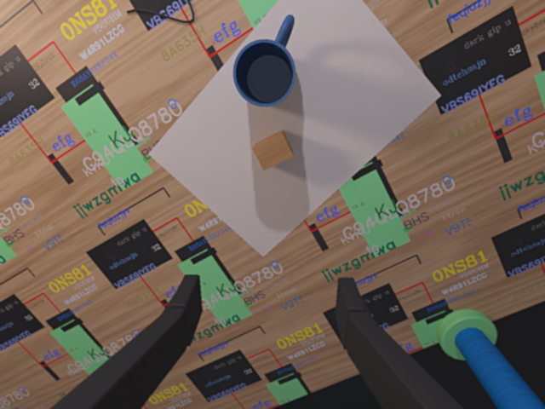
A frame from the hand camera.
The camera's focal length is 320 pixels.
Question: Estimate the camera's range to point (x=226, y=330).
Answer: 568 mm

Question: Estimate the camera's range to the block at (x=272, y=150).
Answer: 415 mm

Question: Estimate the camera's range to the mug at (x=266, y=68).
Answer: 426 mm

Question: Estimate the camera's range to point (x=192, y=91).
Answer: 444 mm

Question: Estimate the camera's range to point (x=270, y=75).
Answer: 429 mm

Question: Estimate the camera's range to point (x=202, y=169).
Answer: 477 mm

